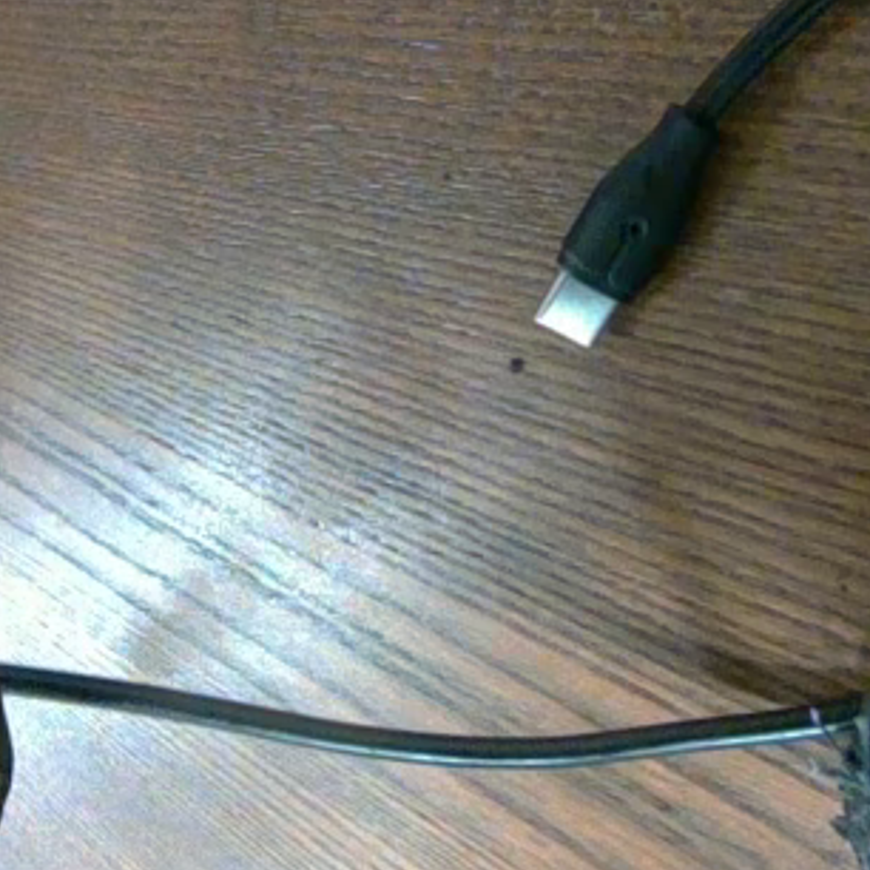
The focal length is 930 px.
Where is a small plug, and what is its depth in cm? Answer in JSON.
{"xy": [626, 231], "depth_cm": 10.1}
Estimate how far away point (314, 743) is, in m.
0.153
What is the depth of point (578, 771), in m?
0.123
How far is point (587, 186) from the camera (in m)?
0.110
